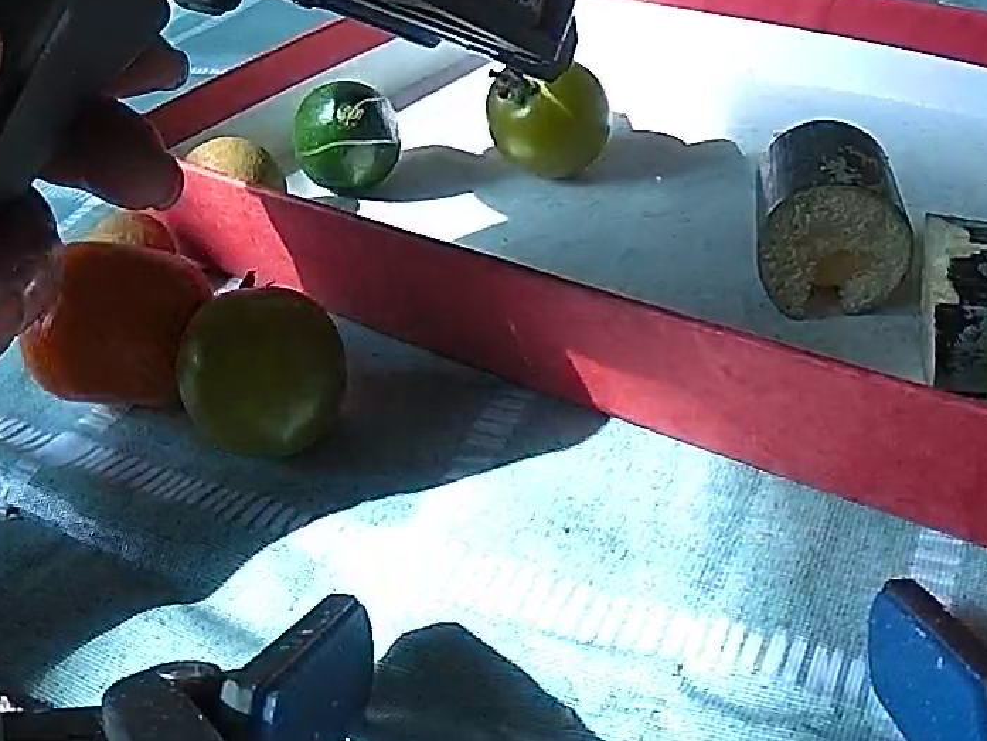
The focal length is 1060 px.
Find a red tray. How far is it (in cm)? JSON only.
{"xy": [916, 437], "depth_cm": 16.7}
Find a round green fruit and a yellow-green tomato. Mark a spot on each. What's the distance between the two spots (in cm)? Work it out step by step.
Round green fruit: at (261, 369), depth ≈ 19.5 cm
Yellow-green tomato: at (551, 118), depth ≈ 28.3 cm
Offset in the image plane ≈ 8.4 cm
Depth offset = 28.3 - 19.5 = 8.8 cm
Distance = √(offset in the image plane² + depth offset²) = √(8.4² + 8.8²) = 12.2 cm
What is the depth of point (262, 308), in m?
0.20
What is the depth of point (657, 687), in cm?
15.9
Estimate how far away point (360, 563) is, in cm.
18.3
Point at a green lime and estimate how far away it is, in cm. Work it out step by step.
Location: (346, 135)
Opposite edges: (293, 152), (396, 126)
Apparent size = √((396 - 293)² + (152 - 126)²) = 106 px
Physical size ≈ 2.9 cm
Distance from the camera = focal length · physical size / apparent size = 1060 · 2.9 / 106 = 29.0 cm
